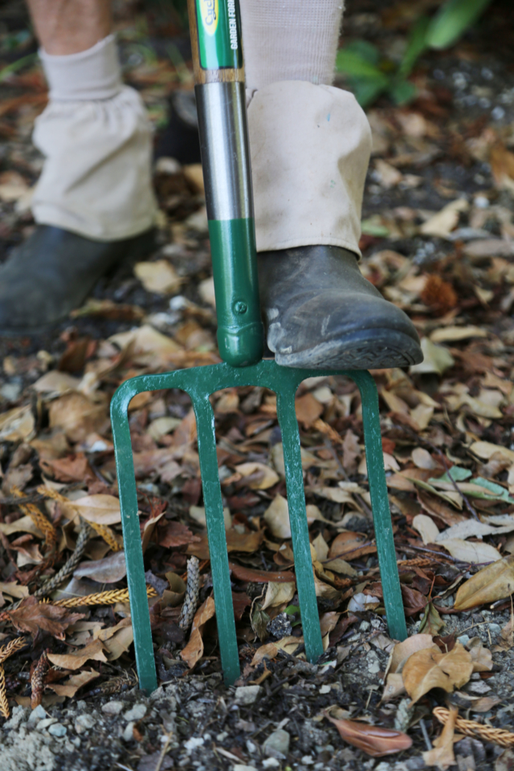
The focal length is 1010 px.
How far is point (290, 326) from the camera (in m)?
0.784
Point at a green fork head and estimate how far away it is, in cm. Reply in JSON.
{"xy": [214, 502], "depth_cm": 79.7}
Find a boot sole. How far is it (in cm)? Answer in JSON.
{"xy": [358, 353], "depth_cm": 74.4}
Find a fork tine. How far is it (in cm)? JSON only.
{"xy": [217, 540], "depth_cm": 79.0}
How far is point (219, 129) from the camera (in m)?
0.788
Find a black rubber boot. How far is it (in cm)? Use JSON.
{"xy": [330, 313], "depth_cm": 75.1}
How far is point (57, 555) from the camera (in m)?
0.871
